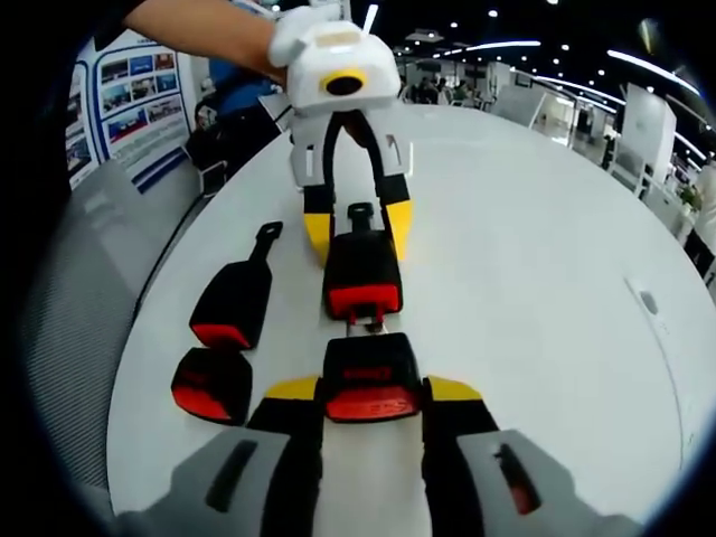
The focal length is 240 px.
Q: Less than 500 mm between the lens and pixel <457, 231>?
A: yes
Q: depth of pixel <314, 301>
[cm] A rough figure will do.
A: 17 cm
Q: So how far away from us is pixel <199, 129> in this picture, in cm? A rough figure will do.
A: 122 cm
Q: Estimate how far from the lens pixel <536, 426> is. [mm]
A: 92 mm
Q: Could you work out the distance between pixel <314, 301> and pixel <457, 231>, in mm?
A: 154 mm
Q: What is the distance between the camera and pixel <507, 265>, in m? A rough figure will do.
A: 0.19 m
